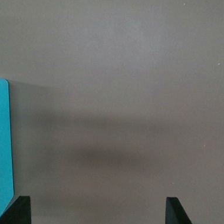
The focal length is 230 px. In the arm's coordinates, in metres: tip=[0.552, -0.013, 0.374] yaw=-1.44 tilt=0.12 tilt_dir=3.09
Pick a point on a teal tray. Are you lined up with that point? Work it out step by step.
Teal tray: pixel (0, 141)
Spot straight below the gripper: (113, 107)
Error right in the picture ≈ -0.243 m
Error up in the picture ≈ -0.061 m
Picture right, in the arm's axes = (cos(yaw), sin(yaw)) = (cos(-1.44), sin(-1.44)) = (0.130, -0.991)
Picture up, in the arm's axes = (-sin(yaw), cos(yaw)) = (0.991, 0.130)
Move = error right × picture right + error up × picture up = -0.243 × (0.130, -0.991) + (-0.061) × (0.991, 0.130) = (-0.092, 0.233) m
New position = tip + move = (0.552, -0.013) + (-0.092, 0.233) = (0.460, 0.220) m
Distance to move = √((-0.092)² + 0.233²) = 0.251 m
Lined up (within 0.02 m)? 0.251 ≥ 0.02, so no
